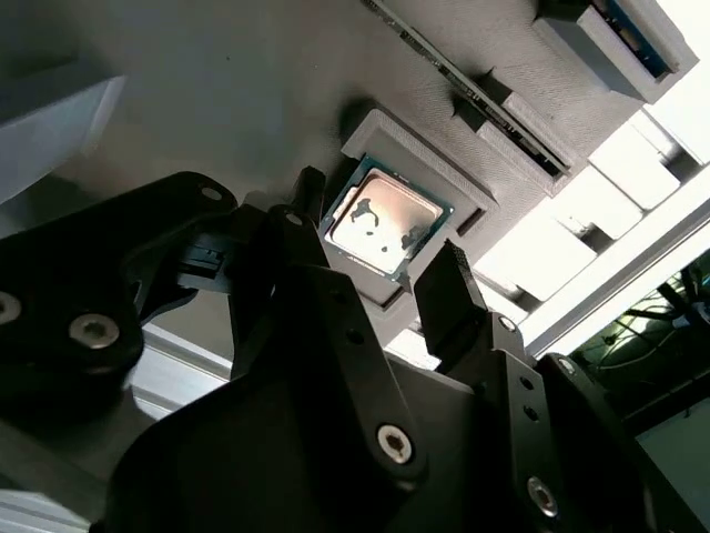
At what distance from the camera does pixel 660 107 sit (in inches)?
6.13

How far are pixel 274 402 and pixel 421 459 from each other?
2.4 centimetres

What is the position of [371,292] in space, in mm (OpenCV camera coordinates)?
(7, 11, 176)

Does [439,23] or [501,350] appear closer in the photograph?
[501,350]

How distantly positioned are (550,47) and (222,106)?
10.7 cm

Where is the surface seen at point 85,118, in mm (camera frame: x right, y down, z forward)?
(-84, -45, 136)

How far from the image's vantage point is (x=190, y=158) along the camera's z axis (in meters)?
0.154

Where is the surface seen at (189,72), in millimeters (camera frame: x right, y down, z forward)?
(-53, -61, 139)

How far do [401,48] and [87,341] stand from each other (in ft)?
0.397

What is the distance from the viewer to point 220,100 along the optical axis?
0.144m

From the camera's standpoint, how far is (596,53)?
0.122m

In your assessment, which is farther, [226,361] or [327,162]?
[226,361]

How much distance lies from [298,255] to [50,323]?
0.169 ft

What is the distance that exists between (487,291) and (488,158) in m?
0.066

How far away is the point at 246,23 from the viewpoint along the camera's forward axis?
0.434ft

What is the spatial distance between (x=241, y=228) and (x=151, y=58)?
0.241 ft

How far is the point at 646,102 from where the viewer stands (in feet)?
0.411

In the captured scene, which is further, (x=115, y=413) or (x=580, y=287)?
(x=580, y=287)

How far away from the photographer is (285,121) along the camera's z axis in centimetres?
14.8

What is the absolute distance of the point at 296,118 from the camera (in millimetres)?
148

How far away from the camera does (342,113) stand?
14.7 centimetres

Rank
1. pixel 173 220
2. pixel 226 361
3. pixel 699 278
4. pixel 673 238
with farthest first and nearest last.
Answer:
pixel 699 278 → pixel 226 361 → pixel 673 238 → pixel 173 220

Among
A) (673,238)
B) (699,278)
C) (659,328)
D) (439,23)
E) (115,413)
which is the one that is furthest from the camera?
(659,328)
